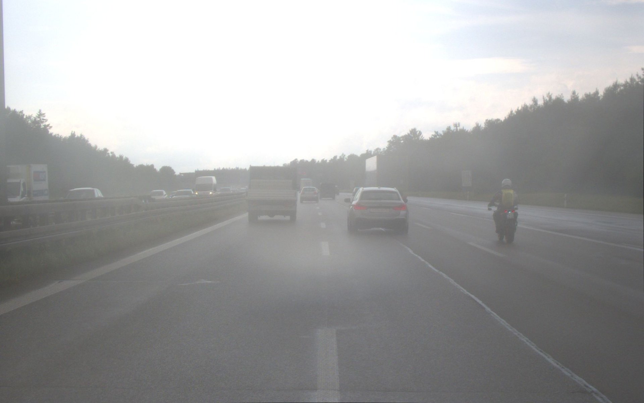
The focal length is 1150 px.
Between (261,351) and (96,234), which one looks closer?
(261,351)

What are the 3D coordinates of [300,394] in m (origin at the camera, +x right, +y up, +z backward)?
(-0.14, -1.45, -8.54)

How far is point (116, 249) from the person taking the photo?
82.5 feet

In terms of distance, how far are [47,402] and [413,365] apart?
3282 mm

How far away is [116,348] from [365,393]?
3420 millimetres

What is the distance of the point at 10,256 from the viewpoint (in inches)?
809

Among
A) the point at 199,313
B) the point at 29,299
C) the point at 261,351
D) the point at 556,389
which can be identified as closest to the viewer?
the point at 556,389

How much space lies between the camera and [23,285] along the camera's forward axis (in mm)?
17331

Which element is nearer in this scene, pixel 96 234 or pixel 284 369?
pixel 284 369

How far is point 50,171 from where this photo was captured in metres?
59.2

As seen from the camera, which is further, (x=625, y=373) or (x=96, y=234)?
(x=96, y=234)

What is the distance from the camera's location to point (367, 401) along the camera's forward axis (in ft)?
27.5

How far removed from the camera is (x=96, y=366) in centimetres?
971

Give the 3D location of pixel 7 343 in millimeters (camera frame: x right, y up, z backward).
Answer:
(-3042, -1415, -11201)

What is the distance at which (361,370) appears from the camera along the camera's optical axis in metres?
9.68

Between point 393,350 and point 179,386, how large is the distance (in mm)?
2719

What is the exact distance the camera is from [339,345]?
1118 centimetres

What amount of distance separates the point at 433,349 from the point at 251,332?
2.00m

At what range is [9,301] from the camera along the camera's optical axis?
15.0 meters

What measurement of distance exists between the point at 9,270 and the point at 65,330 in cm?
692

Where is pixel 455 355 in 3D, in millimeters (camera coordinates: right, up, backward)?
(1267, -1459, -10720)

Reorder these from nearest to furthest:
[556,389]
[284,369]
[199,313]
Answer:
1. [556,389]
2. [284,369]
3. [199,313]

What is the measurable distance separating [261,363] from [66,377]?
5.84 feet
